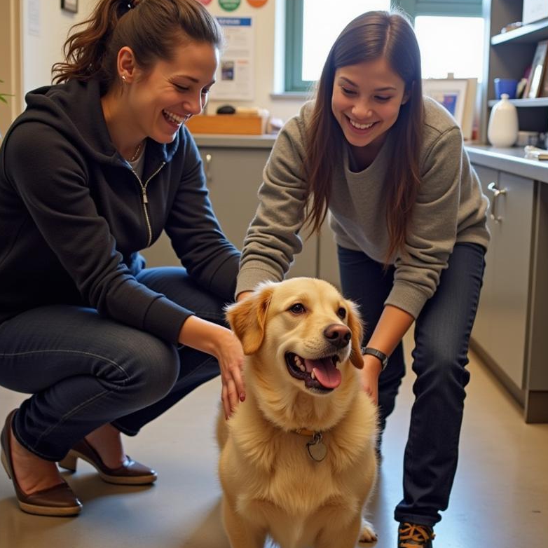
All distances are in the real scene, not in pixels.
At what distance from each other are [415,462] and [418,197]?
0.55 metres

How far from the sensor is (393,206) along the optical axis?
179cm

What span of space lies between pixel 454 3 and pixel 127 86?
3.59 metres

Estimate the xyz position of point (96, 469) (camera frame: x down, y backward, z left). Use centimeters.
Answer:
(51, -227, 46)

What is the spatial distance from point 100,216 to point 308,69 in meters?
3.51

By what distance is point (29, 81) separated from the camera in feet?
12.6

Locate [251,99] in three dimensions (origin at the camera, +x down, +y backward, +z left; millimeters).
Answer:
(-994, -4968, 129)

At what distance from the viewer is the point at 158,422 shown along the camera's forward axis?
268 centimetres

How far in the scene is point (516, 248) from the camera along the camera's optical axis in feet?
9.26

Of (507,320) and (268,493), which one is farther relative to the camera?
(507,320)

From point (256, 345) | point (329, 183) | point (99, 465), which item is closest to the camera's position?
point (256, 345)

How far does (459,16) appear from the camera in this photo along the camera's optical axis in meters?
5.01

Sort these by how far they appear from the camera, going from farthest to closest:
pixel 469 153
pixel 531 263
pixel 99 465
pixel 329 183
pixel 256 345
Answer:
1. pixel 469 153
2. pixel 531 263
3. pixel 99 465
4. pixel 329 183
5. pixel 256 345

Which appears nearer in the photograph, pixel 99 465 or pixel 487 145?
pixel 99 465

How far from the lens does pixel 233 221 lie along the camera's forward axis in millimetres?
4460

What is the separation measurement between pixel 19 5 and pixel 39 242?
2.15 m

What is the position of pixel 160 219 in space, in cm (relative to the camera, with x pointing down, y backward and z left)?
(-13, -207, 27)

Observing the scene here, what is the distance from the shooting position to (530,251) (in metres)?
2.67

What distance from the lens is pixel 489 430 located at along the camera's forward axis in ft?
8.73

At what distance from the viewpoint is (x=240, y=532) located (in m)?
1.54

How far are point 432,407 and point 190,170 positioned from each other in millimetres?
866

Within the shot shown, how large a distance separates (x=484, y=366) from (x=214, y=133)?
1.95 metres

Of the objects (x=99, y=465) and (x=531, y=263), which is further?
(x=531, y=263)
